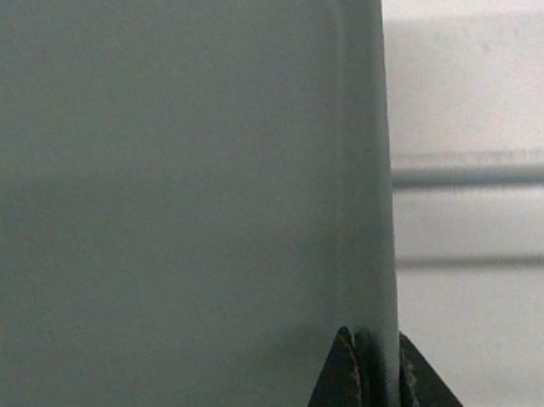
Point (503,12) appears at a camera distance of 9 in.
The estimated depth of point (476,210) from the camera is 10 in.
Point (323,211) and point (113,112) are 2 in apart.
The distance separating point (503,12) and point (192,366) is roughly 7 in.
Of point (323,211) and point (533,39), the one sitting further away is point (533,39).
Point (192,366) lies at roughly 4 in from the camera.
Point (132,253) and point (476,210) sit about 6 in from each other.
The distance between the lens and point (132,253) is 5 in.
